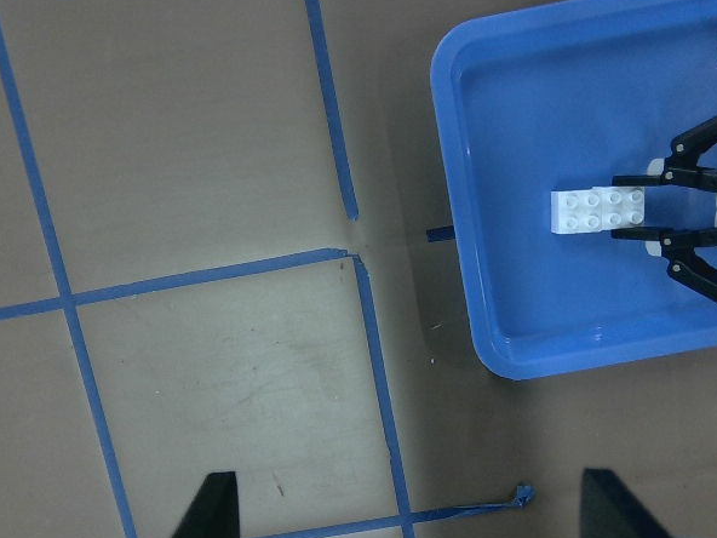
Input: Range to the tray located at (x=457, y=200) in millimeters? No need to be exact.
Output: 408 millimeters
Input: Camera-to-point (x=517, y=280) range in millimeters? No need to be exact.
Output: 447 millimeters
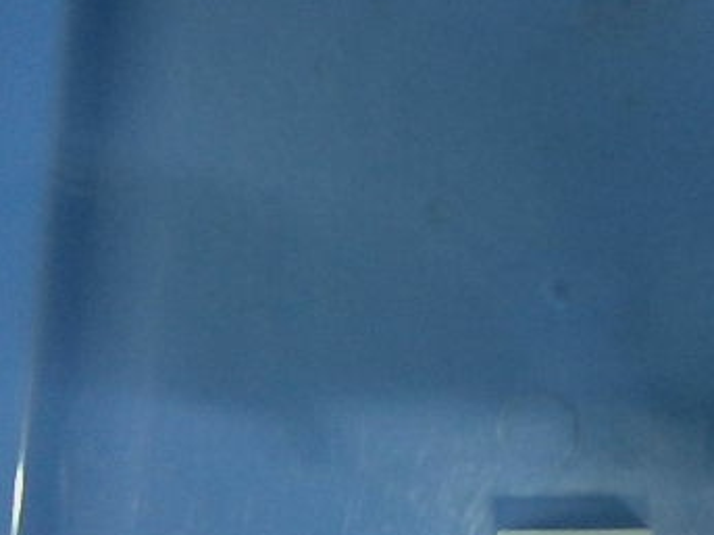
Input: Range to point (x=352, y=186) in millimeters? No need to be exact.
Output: 205 millimeters
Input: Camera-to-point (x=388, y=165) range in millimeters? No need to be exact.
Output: 204 millimeters
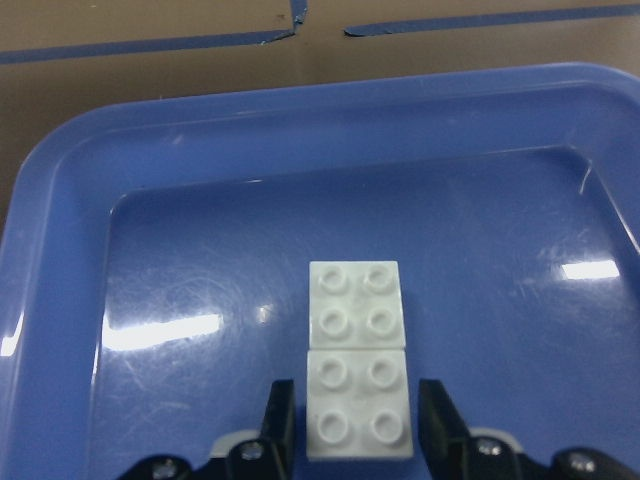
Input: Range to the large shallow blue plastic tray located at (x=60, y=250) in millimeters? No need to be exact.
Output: 172 millimeters
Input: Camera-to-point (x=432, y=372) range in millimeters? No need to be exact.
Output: 168 millimeters
